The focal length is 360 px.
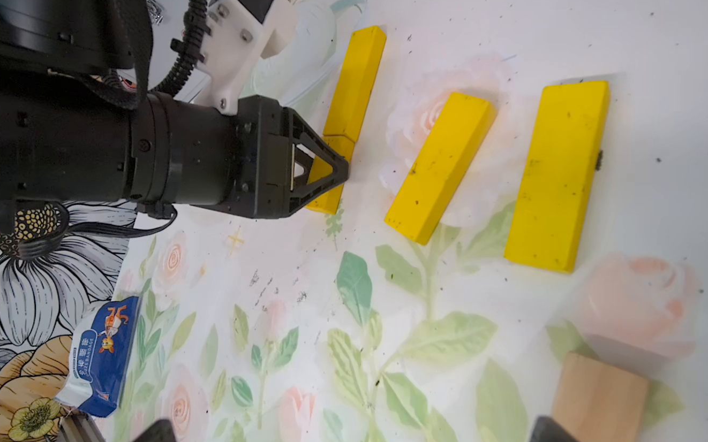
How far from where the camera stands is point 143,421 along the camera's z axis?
410 mm

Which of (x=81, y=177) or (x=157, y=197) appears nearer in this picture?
(x=81, y=177)

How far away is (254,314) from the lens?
329 millimetres

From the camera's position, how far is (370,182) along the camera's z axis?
28.2cm

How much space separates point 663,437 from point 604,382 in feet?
0.091

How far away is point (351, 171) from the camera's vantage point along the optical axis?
0.298 metres

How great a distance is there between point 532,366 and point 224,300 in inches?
11.44

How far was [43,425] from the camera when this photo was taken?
22.41 inches

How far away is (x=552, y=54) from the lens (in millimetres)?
215

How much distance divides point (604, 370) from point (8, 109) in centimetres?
26.8

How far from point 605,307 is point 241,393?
0.920 ft

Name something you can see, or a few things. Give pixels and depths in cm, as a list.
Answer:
- yellow block (361, 75): 30.1 cm

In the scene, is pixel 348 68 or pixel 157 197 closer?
pixel 157 197

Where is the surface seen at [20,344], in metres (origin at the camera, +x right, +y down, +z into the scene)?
(-0.521, 0.179, 0.554)

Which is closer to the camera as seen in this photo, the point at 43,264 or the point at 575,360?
the point at 575,360

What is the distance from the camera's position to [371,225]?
26.9 cm

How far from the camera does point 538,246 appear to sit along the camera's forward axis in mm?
181

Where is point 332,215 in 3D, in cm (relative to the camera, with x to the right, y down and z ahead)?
(-1.8, -0.3, 29.8)
